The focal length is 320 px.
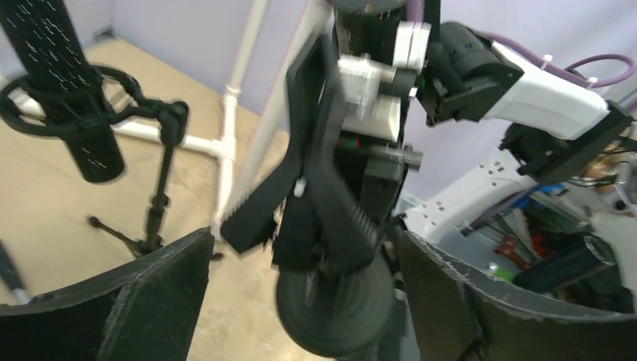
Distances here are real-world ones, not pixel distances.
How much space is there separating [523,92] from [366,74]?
0.736ft

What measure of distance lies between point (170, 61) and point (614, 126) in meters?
0.863

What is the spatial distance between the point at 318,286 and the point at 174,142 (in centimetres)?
16.5

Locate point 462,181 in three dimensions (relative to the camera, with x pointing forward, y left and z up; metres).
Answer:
(0.503, -0.217, 0.003)

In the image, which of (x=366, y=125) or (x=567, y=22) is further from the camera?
(x=567, y=22)

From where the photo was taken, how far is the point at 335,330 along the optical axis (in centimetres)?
26.3

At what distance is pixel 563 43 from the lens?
2.010 feet

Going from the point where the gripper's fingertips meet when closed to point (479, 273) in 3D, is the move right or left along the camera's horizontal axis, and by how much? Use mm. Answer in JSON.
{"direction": "right", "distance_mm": 54}

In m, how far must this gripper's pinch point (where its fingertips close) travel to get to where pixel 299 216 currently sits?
0.041

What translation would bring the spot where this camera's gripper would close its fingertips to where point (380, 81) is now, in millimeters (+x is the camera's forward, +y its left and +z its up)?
(7, -35, 73)

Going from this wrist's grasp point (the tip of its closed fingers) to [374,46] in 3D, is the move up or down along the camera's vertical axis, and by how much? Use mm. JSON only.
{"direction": "up", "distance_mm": 116}

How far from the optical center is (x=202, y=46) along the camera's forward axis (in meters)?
0.751

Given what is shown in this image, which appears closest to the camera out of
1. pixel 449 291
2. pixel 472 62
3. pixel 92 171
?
pixel 449 291

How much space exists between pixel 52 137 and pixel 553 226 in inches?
62.89

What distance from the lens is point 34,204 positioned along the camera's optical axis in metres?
0.451

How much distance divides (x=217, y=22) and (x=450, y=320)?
2.573 feet

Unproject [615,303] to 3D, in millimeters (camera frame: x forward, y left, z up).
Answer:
(1119, -1022, -420)

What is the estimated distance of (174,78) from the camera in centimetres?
76.1

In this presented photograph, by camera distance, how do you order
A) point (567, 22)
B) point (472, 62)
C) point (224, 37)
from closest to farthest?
point (472, 62)
point (567, 22)
point (224, 37)

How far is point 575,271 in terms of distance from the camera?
0.728m

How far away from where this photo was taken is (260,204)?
0.345 feet

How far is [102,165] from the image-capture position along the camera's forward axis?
291 millimetres

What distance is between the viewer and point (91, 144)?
268 mm

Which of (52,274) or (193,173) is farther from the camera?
(193,173)

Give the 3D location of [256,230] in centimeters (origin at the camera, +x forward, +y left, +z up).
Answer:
(10.6, 2.2, -1.5)

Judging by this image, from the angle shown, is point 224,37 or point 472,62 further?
point 224,37

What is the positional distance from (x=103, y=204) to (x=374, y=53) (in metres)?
0.481
